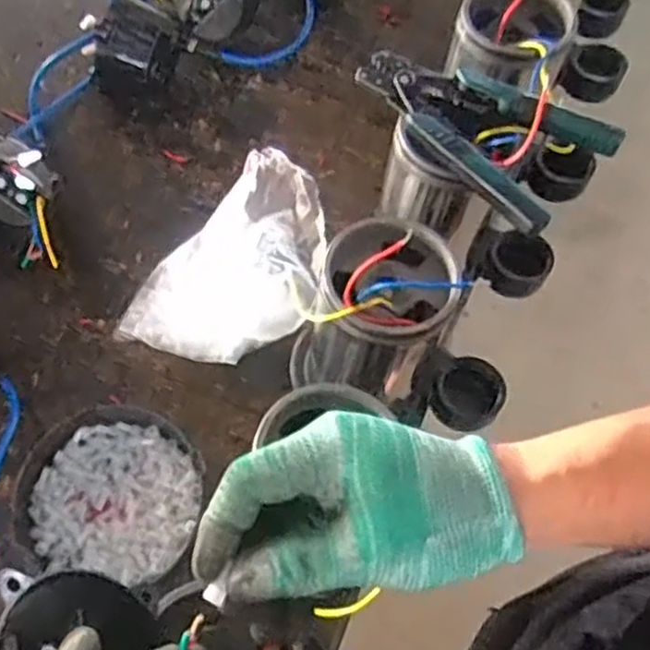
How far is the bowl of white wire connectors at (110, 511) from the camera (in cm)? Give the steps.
Edges: (147, 409), (147, 600)
Real size ≈ 15.2 cm
Apparent size = 600 - 409 = 191 px
Focal length ≈ 720 px
Depth = focal length * real size / apparent size = 720 * 15.2 / 191 = 57.3 cm
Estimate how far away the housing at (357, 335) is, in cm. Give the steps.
Edges: (412, 222), (354, 386)
Real size ≈ 12.9 cm
Apparent size = sqrt((412 - 354)^2 + (386 - 222)^2) = 174 px
Depth = focal length * real size / apparent size = 720 * 12.9 / 174 = 53.4 cm
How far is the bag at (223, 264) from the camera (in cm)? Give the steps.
Edges: (303, 168), (155, 349)
Real size ≈ 20.2 cm
Apparent size = sqrt((303 - 155)^2 + (349 - 168)^2) = 234 px
Depth = focal length * real size / apparent size = 720 * 20.2 / 234 = 62.2 cm
